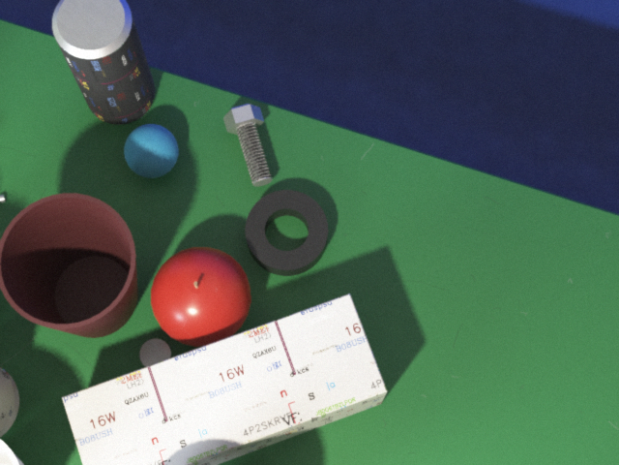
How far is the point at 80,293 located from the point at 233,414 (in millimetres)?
165

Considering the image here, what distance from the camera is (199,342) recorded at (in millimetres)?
835

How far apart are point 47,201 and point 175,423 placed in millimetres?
168

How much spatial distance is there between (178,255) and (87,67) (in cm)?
14.2

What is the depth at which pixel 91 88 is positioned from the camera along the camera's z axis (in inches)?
33.35

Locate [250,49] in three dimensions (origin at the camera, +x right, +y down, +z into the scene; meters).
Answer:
(-0.084, -0.258, 1.706)

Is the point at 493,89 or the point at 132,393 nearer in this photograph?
the point at 132,393

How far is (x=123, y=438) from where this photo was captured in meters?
0.788

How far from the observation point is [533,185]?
6.060ft

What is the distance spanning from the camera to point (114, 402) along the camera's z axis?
2.606 feet

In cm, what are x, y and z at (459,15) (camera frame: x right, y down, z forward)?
(17.5, -25.1, 139.9)

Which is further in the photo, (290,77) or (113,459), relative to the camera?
(290,77)

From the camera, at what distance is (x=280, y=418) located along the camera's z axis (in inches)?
31.17

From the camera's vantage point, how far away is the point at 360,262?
0.891m

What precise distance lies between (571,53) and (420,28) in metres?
0.186

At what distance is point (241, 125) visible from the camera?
2.946ft

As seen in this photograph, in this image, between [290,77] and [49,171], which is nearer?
[49,171]
